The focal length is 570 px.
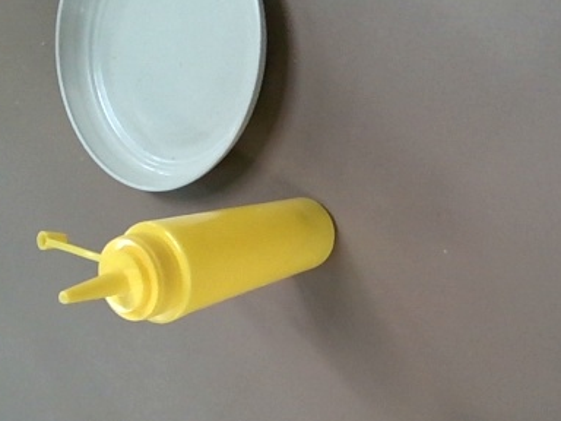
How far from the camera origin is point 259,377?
0.411m

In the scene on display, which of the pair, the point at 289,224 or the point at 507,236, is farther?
the point at 289,224

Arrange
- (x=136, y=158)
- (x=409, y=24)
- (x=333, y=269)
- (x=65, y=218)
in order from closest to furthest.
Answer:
(x=409, y=24)
(x=333, y=269)
(x=136, y=158)
(x=65, y=218)

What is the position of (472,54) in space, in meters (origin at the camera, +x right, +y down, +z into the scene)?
(0.105, -0.085, 0.304)

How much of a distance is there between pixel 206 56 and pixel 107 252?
19.3cm

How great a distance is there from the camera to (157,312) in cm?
25.8

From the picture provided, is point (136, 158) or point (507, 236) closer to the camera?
point (507, 236)

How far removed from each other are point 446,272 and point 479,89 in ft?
0.343

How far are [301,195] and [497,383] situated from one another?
0.168m

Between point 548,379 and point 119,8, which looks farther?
point 119,8

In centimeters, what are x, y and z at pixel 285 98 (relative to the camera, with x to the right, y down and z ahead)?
(0.4, -7.3, 37.5)

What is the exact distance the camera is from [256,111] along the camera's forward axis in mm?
390

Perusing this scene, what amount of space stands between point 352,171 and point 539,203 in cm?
11.4

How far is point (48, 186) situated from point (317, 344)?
0.299 m

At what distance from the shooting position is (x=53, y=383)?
557mm

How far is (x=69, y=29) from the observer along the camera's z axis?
45.6 centimetres

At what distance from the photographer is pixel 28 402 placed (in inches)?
23.02

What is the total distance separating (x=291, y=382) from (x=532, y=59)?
0.259m

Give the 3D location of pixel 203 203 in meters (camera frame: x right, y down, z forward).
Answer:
(-0.056, -0.005, 0.425)

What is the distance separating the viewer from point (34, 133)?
53.3 centimetres

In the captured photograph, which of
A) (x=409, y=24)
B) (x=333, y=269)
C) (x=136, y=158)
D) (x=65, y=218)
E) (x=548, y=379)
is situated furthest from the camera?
(x=65, y=218)

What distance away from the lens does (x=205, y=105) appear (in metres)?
0.408

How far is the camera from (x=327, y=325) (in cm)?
37.2
